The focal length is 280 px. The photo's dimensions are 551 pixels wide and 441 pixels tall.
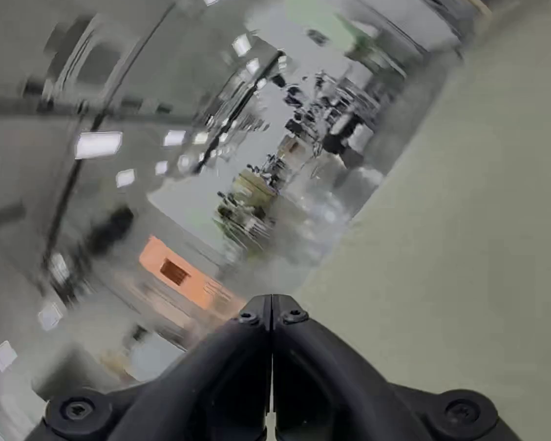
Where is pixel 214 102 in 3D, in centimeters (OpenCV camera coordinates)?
(-155.7, -295.1, 640.5)

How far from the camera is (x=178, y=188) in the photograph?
22.642 feet

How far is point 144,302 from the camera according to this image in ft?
23.093

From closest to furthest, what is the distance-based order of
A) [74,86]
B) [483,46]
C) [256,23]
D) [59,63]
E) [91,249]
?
[483,46] < [59,63] < [74,86] < [256,23] < [91,249]

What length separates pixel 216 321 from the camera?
16.745ft

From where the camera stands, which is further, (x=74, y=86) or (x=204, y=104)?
(x=204, y=104)

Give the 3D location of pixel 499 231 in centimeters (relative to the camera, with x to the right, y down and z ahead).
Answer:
(35.4, 3.2, 34.8)

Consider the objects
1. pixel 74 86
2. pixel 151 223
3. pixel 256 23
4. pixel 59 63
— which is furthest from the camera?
pixel 151 223

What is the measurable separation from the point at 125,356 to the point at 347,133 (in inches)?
146.25

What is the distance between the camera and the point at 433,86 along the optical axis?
2.126 metres

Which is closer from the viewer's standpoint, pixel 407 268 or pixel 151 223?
pixel 407 268

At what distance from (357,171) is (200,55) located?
17.958 feet

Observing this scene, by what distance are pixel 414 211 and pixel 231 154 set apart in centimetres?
648.1

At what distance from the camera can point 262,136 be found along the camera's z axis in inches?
258.91

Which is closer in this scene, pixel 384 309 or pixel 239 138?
pixel 384 309

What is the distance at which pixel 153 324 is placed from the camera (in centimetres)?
688.1

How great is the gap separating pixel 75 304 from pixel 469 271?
817.1 cm

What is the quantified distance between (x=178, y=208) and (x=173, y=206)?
160mm

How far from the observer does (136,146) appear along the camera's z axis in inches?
255.52

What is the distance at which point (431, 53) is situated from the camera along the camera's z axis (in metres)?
2.544

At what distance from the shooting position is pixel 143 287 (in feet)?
23.223

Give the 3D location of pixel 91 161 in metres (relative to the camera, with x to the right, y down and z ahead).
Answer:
(-4.858, -1.399, 6.131)

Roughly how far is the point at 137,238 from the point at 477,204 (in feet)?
25.634
